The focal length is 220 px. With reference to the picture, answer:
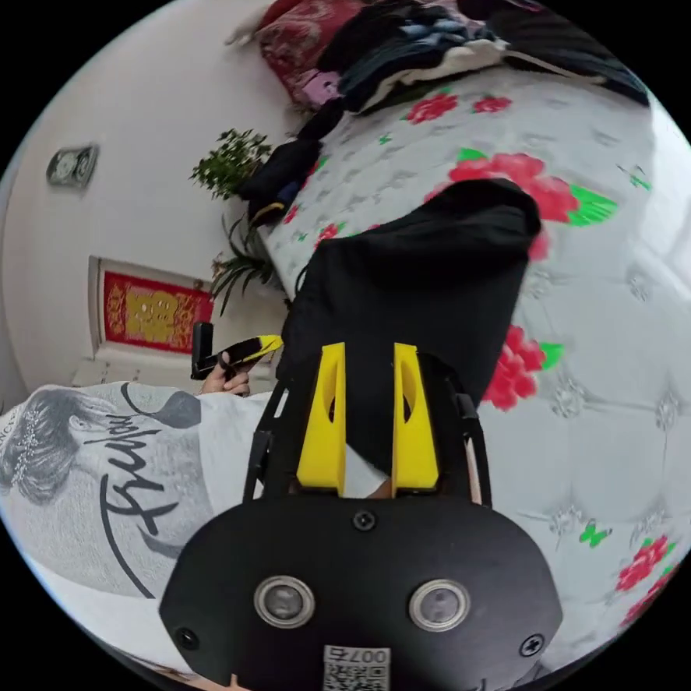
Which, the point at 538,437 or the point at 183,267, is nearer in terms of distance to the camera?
the point at 538,437

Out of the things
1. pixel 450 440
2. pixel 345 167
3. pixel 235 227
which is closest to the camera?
pixel 450 440

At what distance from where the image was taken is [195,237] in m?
1.379

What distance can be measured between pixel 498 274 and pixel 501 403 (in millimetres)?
155

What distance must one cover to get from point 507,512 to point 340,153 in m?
1.041

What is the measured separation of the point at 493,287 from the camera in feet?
0.742

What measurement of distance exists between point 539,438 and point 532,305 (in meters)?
0.151

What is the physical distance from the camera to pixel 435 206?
0.294 meters

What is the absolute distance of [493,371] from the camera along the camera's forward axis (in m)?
0.223

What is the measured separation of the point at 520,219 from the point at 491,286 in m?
0.105

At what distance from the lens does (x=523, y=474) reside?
0.169 meters

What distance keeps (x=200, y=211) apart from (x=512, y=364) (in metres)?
1.960

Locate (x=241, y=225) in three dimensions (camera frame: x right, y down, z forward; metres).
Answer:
(-0.798, -0.915, 1.437)

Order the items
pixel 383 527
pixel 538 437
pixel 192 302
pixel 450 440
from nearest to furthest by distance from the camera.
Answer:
pixel 383 527 < pixel 450 440 < pixel 538 437 < pixel 192 302

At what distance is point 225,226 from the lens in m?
1.417

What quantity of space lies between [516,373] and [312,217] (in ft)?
2.334

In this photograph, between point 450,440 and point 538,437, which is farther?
point 538,437

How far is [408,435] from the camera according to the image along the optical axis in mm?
69

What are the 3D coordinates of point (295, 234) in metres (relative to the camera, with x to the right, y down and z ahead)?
(-0.181, -0.396, 0.723)

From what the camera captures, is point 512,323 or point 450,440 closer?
point 450,440

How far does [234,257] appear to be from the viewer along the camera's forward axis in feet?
5.212

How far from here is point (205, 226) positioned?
4.457 feet

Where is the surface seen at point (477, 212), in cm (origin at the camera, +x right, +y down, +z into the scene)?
(18.1, -18.6, 23.8)
